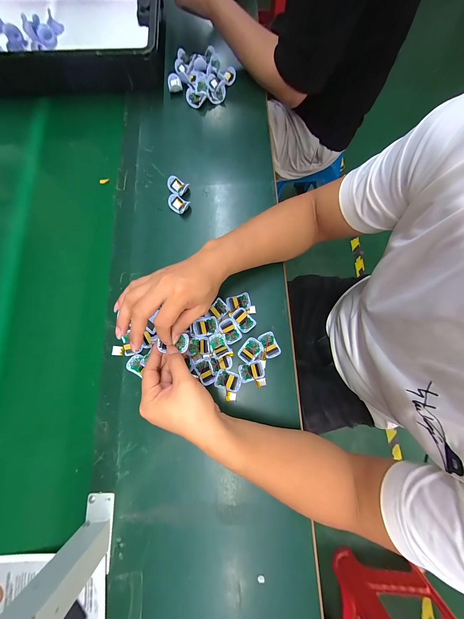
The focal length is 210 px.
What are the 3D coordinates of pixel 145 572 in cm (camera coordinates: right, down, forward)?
(-12.4, 37.6, 30.7)

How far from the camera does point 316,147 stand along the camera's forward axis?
26.09 inches

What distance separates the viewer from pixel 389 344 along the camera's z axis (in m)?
0.29

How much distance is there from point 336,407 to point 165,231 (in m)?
0.53

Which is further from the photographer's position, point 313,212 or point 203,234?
point 203,234

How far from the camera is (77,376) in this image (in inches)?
21.18

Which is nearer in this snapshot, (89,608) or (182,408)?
(182,408)

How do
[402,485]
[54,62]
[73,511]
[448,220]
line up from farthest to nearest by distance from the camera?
[54,62] > [73,511] > [402,485] > [448,220]

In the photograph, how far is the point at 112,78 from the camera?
18.82 inches

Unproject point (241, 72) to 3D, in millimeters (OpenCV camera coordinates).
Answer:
(22, -580, 525)

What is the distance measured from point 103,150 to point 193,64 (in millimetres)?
308

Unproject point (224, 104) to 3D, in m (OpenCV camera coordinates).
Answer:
(-0.018, -0.491, 0.513)

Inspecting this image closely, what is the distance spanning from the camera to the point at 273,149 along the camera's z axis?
2.281 ft

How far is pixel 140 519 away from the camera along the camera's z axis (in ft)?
1.06

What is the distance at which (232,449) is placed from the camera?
254 millimetres

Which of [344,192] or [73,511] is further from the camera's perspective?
[73,511]

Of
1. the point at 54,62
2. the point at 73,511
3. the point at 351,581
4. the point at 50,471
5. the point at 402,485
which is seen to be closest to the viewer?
the point at 402,485

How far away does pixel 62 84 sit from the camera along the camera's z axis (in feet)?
1.61

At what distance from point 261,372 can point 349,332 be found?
0.597ft

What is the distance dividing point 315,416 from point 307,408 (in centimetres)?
2.6

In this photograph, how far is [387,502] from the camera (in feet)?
0.79

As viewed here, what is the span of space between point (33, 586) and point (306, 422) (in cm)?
46.3

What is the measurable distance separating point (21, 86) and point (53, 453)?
812mm
